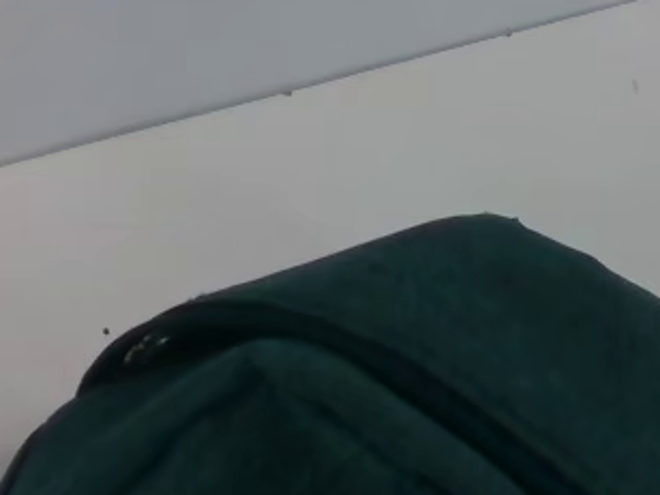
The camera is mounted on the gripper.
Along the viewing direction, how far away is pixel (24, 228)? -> 41.1 centimeters
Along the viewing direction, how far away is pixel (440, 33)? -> 54.0 centimeters
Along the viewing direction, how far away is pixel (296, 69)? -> 49.1 centimeters
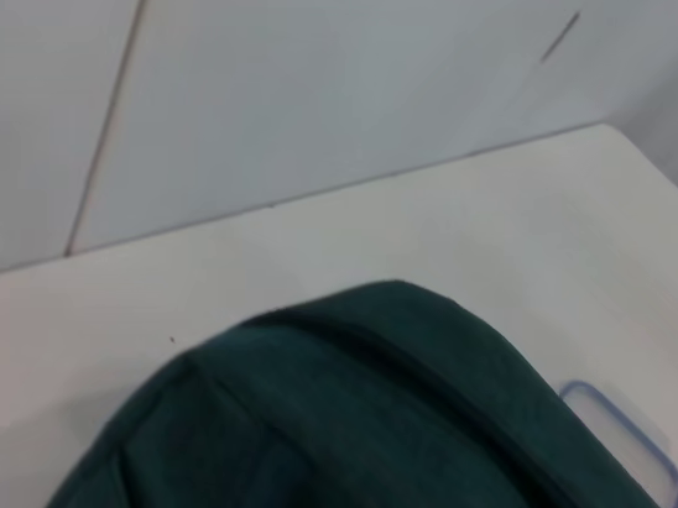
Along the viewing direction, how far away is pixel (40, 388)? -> 36.3 centimeters
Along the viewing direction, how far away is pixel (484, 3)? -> 46.7 centimeters
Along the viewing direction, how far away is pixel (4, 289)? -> 38.8 centimeters
